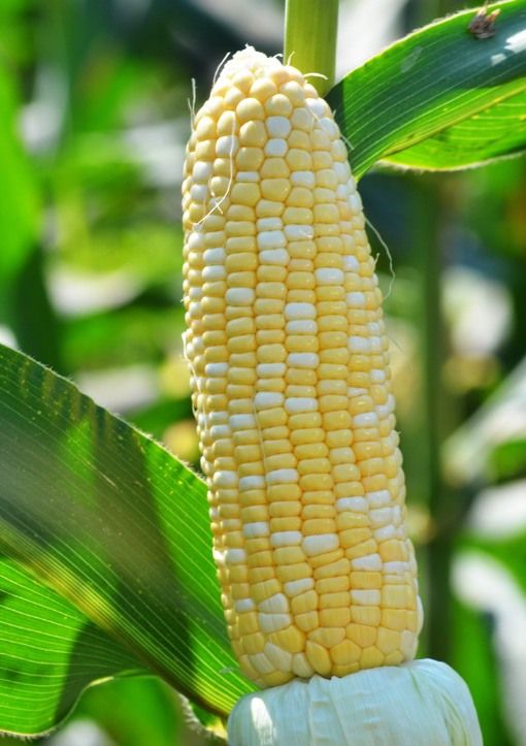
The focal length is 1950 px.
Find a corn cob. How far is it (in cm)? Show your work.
Location: (291, 384)
Edges: (250, 49), (327, 673)
Span in the image = sqrt((327 - 250)**2 + (673 - 49)**2) = 629 px
True span ~ 17.5 cm
Distance = focal length * true span / span in the image = 1950 * 17.5 / 629 = 54.3 cm
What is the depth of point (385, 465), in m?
0.547
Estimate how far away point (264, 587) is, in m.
0.543
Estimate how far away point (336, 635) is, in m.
0.541
